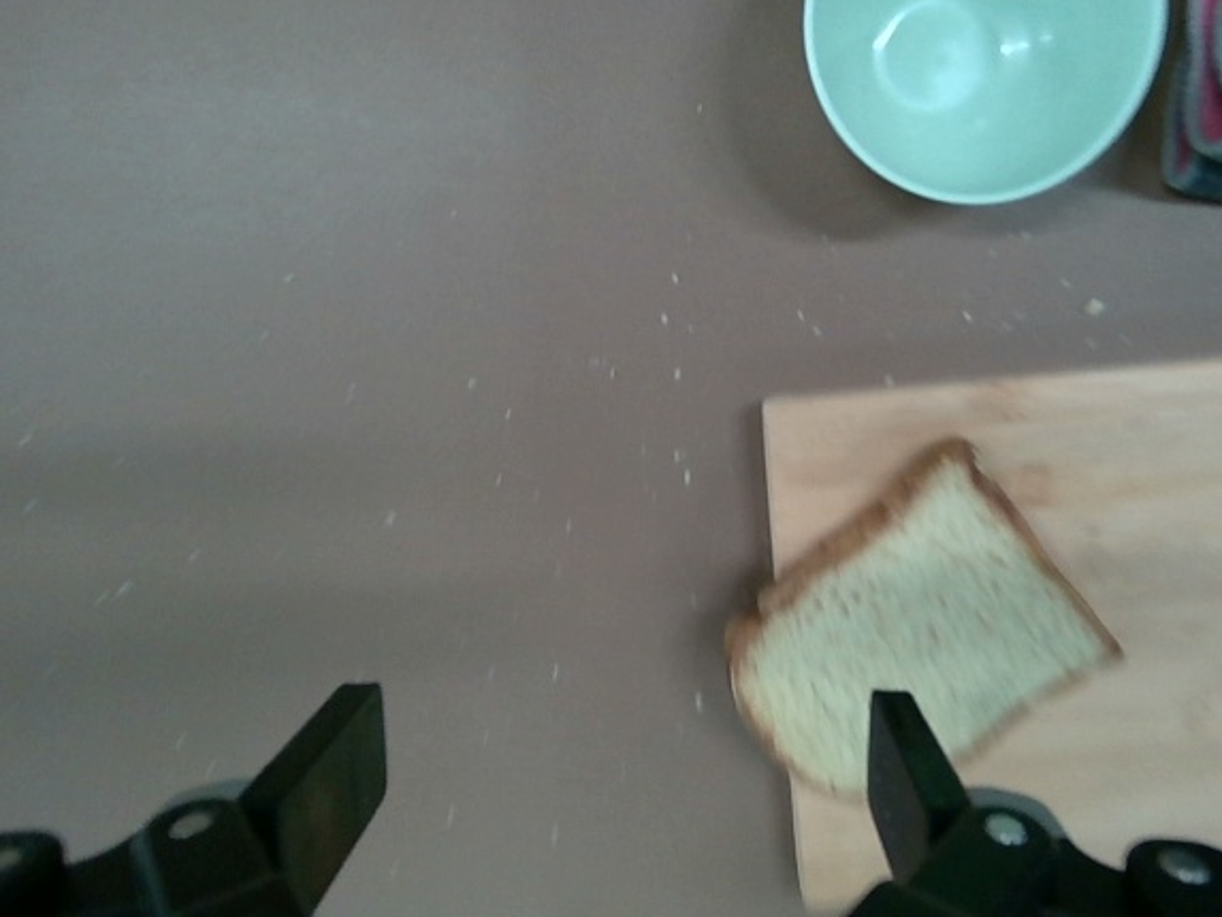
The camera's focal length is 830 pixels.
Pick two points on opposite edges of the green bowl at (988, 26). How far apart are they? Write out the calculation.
Physical span ~ 11.8 cm
Edges: (807, 49), (1161, 49)
Span in the image = 1161 - 807 = 354 px
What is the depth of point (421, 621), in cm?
36.8
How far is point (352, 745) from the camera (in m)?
0.136
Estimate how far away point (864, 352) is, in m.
0.347
